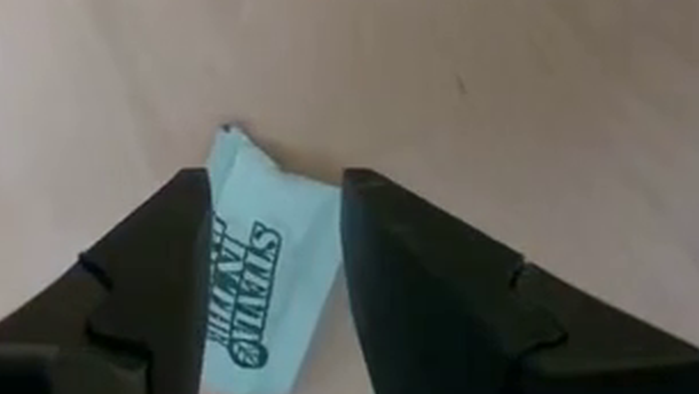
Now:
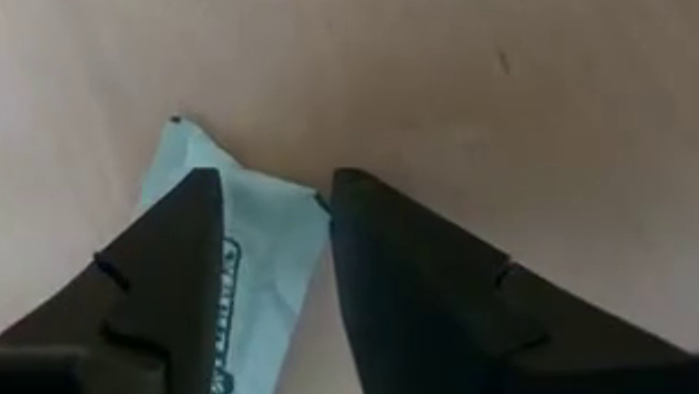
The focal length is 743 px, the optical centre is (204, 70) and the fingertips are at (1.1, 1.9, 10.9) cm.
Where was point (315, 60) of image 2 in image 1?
[320, 83]
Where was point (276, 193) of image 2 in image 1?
[306, 190]
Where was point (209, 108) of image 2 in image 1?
[247, 119]
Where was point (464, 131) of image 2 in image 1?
[440, 145]
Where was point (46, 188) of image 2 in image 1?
[92, 192]
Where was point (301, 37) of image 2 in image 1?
[307, 65]
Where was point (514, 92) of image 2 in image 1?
[475, 116]
